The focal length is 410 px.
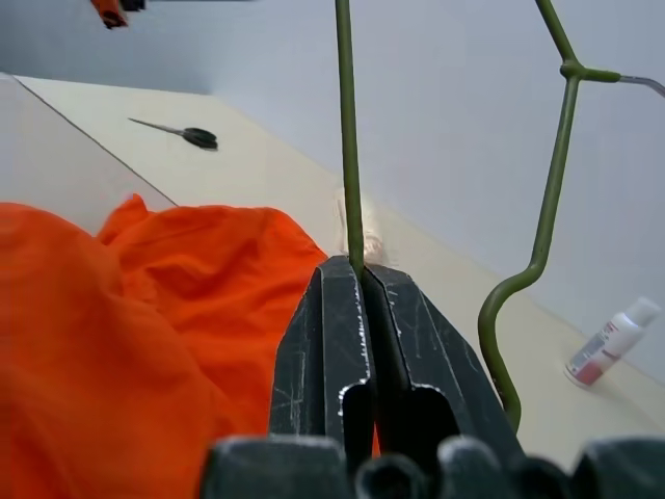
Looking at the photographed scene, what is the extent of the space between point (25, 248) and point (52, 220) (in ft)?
0.096

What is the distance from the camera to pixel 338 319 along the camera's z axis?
67 millimetres

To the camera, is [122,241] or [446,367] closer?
[446,367]

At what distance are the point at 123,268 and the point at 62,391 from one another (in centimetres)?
14.0

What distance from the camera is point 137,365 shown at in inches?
8.60

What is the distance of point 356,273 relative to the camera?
8.4 centimetres

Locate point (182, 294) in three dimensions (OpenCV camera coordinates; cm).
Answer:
(-11.8, 3.8, 33.1)

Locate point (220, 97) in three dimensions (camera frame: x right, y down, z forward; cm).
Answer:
(-21.7, -30.6, 83.0)

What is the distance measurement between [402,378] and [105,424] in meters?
0.185

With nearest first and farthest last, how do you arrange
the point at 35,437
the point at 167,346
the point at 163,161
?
1. the point at 35,437
2. the point at 167,346
3. the point at 163,161

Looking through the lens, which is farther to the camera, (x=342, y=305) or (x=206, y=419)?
(x=206, y=419)

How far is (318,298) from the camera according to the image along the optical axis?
0.073 m

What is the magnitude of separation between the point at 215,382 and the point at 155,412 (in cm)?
6.8

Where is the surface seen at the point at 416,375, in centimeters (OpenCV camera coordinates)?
(1.3, 1.8, 5.9)

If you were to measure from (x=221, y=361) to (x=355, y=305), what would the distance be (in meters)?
0.242

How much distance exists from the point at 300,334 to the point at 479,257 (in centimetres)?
63.5

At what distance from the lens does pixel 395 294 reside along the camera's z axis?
2.84 inches

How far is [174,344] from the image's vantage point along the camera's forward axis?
237 millimetres

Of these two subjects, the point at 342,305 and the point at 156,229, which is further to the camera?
the point at 156,229

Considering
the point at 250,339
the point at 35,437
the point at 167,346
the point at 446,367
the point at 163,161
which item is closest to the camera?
the point at 446,367

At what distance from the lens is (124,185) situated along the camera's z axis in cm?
44.8

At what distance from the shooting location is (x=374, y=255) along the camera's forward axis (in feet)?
1.711

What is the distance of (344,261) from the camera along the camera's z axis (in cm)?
8.7
